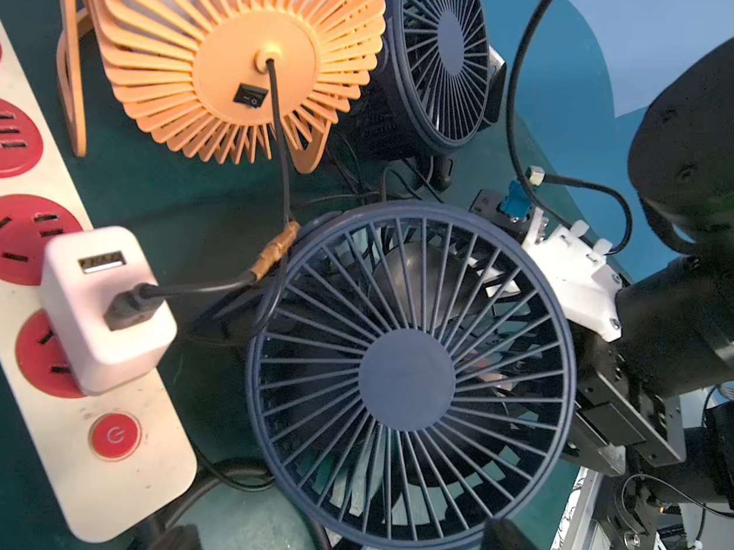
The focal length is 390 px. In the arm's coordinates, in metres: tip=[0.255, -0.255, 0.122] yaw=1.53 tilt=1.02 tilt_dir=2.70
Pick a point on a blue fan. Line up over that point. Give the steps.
Blue fan: pixel (410, 382)
Where the gripper would land: (216, 497)
Error right in the picture ~ 0.040 m
Error up in the picture ~ 0.038 m
Picture right, in the arm's axes = (cos(yaw), sin(yaw)) = (cos(1.53), sin(1.53)) = (0.041, 0.999)
Picture up, in the arm's axes = (-sin(yaw), cos(yaw)) = (-0.999, 0.041)
Move = error right * picture right + error up * picture up = 0.040 * (0.041, 0.999) + 0.038 * (-0.999, 0.041) = (-0.036, 0.042) m
Goal = tip + move = (0.255, -0.255) + (-0.036, 0.042) = (0.219, -0.213) m
Length of the move = sqrt((-0.036)**2 + 0.042**2) = 0.055 m
Already lined up (within 0.02 m)? 0.055 >= 0.02, so no
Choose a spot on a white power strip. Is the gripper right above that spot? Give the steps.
White power strip: pixel (111, 442)
Where the gripper would land: (216, 497)
Error right in the picture ~ -0.049 m
Error up in the picture ~ 0.018 m
Picture right, in the arm's axes = (cos(yaw), sin(yaw)) = (cos(1.53), sin(1.53)) = (0.041, 0.999)
Picture up, in the arm's axes = (-sin(yaw), cos(yaw)) = (-0.999, 0.041)
Move = error right * picture right + error up * picture up = -0.049 * (0.041, 0.999) + 0.018 * (-0.999, 0.041) = (-0.020, -0.048) m
Goal = tip + move = (0.255, -0.255) + (-0.020, -0.048) = (0.235, -0.303) m
Length of the move = sqrt((-0.020)**2 + (-0.048)**2) = 0.052 m
Lined up (within 0.02 m)? 0.052 >= 0.02, so no
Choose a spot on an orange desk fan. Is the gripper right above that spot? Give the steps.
Orange desk fan: pixel (196, 8)
Where the gripper would land: (216, 497)
Error right in the picture ~ -0.056 m
Error up in the picture ~ 0.154 m
Picture right, in the arm's axes = (cos(yaw), sin(yaw)) = (cos(1.53), sin(1.53)) = (0.041, 0.999)
Picture up, in the arm's axes = (-sin(yaw), cos(yaw)) = (-0.999, 0.041)
Move = error right * picture right + error up * picture up = -0.056 * (0.041, 0.999) + 0.154 * (-0.999, 0.041) = (-0.156, -0.050) m
Goal = tip + move = (0.255, -0.255) + (-0.156, -0.050) = (0.099, -0.305) m
Length of the move = sqrt((-0.156)**2 + (-0.050)**2) = 0.164 m
Lined up (within 0.02 m)? 0.164 >= 0.02, so no
